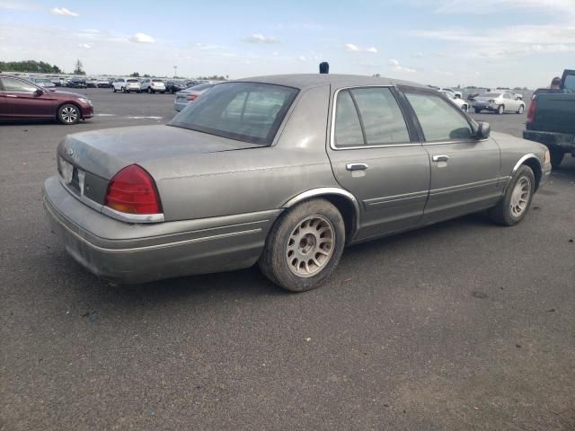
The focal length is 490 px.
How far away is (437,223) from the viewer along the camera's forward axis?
507cm

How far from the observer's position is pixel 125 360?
8.79 ft

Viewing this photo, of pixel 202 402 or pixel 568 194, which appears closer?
pixel 202 402

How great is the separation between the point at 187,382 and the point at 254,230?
1.08m

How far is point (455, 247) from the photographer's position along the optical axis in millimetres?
4770

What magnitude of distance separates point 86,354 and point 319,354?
4.30ft

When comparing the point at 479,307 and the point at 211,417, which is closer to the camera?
the point at 211,417

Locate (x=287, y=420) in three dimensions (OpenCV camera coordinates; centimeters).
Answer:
(0, 96, 228)

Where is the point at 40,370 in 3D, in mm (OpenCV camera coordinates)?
(-1289, 810, 2539)

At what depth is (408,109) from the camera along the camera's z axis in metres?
4.24

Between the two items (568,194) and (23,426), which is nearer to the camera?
(23,426)

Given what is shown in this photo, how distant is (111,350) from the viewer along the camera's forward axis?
2760 millimetres

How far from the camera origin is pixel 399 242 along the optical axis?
4.83 meters

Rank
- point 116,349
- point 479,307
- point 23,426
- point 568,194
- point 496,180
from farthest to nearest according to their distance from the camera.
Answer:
point 568,194
point 496,180
point 479,307
point 116,349
point 23,426

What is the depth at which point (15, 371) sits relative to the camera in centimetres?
252

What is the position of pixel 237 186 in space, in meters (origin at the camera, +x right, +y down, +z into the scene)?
(-0.31, -0.18, 3.06)

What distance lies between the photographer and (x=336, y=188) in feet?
11.7

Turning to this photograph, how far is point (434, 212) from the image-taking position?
447cm

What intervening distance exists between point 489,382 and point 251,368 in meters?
1.30

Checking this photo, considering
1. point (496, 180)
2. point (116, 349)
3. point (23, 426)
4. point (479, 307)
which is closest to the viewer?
point (23, 426)

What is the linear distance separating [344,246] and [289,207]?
0.81 meters

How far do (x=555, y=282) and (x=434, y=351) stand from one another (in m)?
1.75

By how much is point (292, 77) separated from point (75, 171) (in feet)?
6.08
